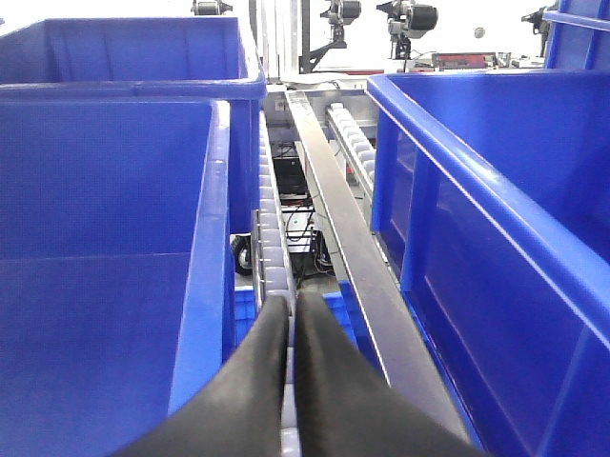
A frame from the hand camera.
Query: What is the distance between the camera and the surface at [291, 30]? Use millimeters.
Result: About 2156 mm
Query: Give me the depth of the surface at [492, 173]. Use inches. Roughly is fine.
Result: About 10 in
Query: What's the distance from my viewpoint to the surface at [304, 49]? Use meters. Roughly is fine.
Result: About 2.15 m
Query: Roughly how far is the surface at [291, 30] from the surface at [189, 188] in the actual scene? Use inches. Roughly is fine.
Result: About 74 in
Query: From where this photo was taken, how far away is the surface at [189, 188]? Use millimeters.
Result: About 439 mm
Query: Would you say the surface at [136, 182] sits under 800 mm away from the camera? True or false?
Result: True
